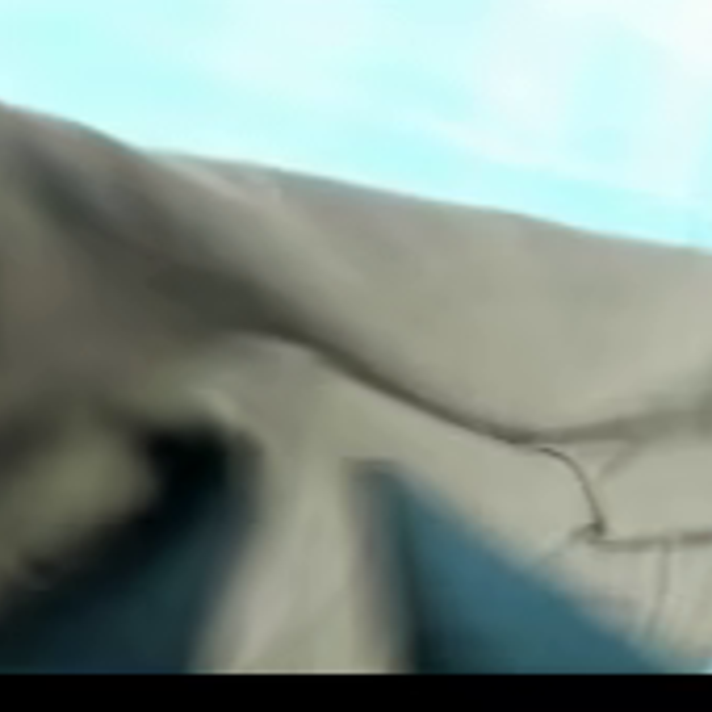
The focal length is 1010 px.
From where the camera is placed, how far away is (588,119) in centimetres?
29.6

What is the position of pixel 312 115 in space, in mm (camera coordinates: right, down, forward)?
(-10, -55, 230)

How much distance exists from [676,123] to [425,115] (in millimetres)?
113

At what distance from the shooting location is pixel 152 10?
7.74 inches

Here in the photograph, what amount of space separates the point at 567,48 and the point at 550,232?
53mm

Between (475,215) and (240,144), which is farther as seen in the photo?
(475,215)

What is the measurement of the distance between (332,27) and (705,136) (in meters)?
0.166

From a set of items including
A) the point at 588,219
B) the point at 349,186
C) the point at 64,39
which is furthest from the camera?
the point at 588,219

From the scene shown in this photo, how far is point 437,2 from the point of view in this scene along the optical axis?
0.804ft

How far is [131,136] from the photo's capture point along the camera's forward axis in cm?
20.2

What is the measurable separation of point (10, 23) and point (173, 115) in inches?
1.52

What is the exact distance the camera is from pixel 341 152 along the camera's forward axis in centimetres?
23.9

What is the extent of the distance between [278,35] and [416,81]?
44 mm

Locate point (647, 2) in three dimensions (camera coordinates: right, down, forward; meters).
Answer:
(0.086, -0.104, 0.298)

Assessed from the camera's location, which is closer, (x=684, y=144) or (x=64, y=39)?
(x=64, y=39)

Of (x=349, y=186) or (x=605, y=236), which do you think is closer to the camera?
(x=349, y=186)

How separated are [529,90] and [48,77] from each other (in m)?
0.140

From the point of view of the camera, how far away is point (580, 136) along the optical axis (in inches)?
11.67

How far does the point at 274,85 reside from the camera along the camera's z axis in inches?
8.69

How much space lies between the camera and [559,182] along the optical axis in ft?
0.970

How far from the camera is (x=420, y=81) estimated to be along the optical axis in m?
0.249

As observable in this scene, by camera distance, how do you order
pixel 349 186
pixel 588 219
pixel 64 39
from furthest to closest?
pixel 588 219 > pixel 349 186 > pixel 64 39

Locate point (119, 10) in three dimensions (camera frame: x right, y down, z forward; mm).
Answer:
(-46, -67, 192)
